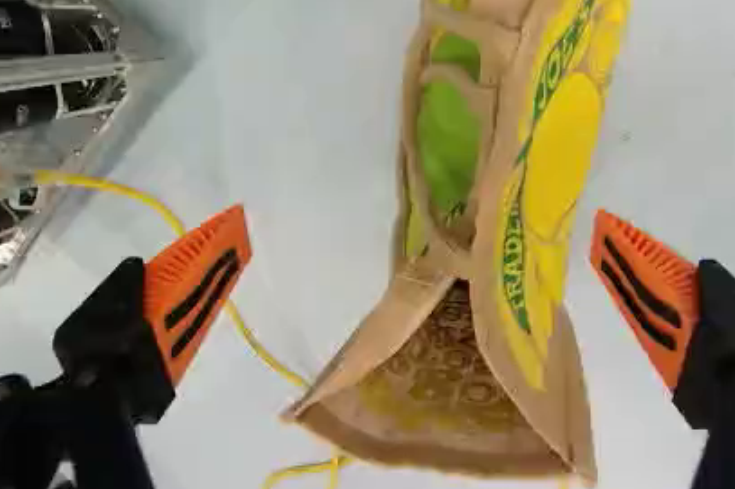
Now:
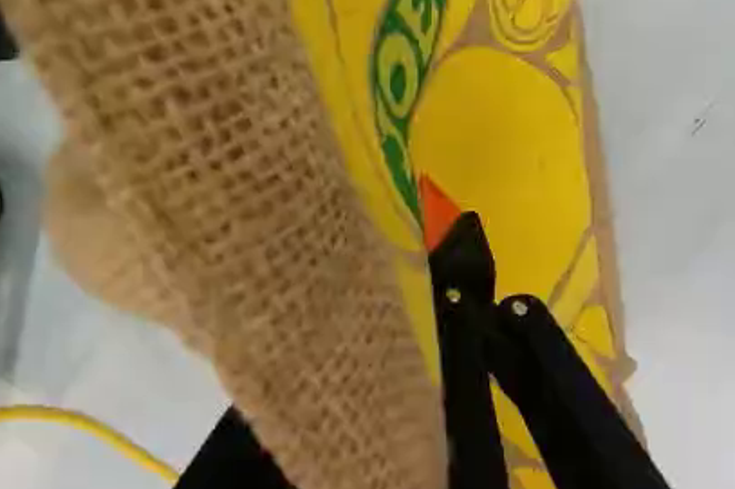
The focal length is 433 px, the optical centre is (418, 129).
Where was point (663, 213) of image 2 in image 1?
[590, 185]
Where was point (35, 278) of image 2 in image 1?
[148, 127]
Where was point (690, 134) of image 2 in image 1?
[617, 140]
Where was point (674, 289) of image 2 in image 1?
[584, 235]
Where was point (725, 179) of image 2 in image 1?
[630, 172]
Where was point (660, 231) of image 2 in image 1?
[585, 196]
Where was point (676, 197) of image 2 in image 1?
[600, 176]
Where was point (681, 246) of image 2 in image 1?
[595, 208]
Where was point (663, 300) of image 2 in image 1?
[576, 241]
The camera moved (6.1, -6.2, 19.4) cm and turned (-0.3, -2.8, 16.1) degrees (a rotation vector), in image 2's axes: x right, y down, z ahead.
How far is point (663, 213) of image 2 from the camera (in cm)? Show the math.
Match in image 1: (590, 185)
Lens distortion: small
Corrected for the turn = (590, 185) rotated by (0.3, 2.8, -16.1) degrees = (623, 130)
Parallax in y = 130 − 213 = -83 px
Pixels from centre = 130 − 129 = 1 px
Depth = (focal length × move down − pixels from centre × move ahead) / parallax = (433 × (-6.2) − 1 × 19.4) / (-83) = (-2684.6 − 19.4) / (-83) = -2704 / (-83) = 32.6 cm
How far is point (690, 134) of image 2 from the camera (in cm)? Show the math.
Match in image 1: (617, 140)
Lens distortion: small
Corrected for the turn = (617, 140) rotated by (0.3, 2.8, -16.1) degrees = (638, 78)
Parallax in y = 78 − 134 = -56 px
Pixels from centre = 78 − 129 = -51 px
Depth = (focal length × move down − pixels from centre × move ahead) / parallax = (433 × (-6.2) − (-51) × 19.4) / (-56) = (-2684.6 − (-989.4)) / (-56) = -1695.2 / (-56) = 30.3 cm
